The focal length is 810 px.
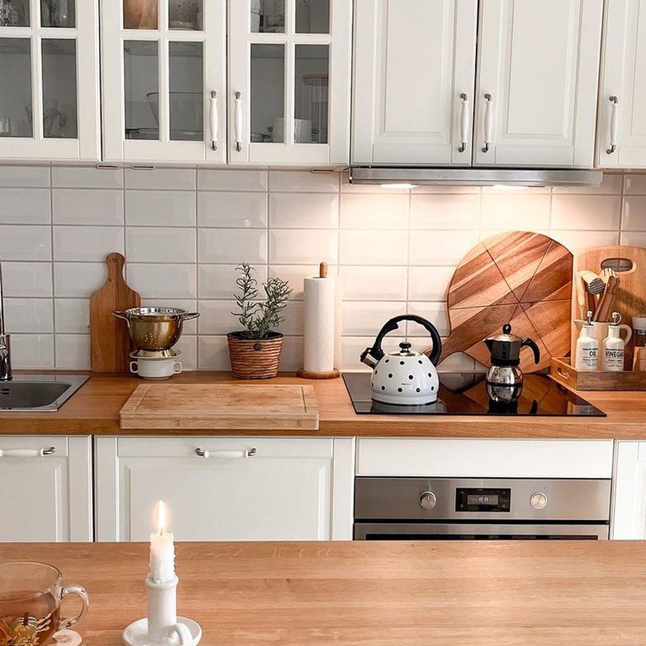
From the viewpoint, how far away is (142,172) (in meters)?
2.67

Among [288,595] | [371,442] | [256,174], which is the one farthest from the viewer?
[256,174]

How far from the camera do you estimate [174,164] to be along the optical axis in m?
2.35

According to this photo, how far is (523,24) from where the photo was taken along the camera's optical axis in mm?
2299

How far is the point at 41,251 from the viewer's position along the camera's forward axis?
269cm

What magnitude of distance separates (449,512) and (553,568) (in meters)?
0.95

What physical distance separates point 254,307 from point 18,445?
2.91 feet

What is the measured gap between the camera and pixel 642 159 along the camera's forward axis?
2.38 metres

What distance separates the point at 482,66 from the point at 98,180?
1281 millimetres

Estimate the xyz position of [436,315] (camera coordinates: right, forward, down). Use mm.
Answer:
(388, 2793, -26)

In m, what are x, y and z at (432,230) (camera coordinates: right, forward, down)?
(0.37, 2.75, -0.31)

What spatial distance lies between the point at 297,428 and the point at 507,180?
92cm

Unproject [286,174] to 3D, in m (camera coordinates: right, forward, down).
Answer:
(-0.12, 2.69, -0.49)

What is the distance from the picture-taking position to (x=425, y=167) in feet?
7.72

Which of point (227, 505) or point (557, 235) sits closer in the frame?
point (227, 505)

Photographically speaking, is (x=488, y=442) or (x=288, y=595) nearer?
(x=288, y=595)

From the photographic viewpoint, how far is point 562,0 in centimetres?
229

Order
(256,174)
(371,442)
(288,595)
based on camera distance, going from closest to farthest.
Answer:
1. (288,595)
2. (371,442)
3. (256,174)

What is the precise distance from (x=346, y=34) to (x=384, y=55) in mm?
124

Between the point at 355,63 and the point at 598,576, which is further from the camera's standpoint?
the point at 355,63

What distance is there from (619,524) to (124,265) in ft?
5.59

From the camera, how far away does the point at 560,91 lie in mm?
2336

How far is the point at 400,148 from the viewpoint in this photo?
2.34 meters
